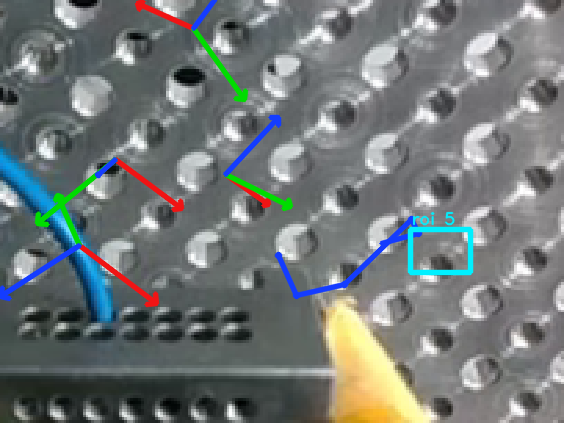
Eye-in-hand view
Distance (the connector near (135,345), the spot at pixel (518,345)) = 17 centimetres.
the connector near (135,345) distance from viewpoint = 11 centimetres.
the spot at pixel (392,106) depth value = 23 centimetres.
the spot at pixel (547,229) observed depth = 25 centimetres.
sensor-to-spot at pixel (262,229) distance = 24 centimetres.
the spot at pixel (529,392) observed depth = 27 centimetres.
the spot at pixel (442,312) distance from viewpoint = 26 centimetres.
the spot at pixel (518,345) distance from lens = 27 centimetres.
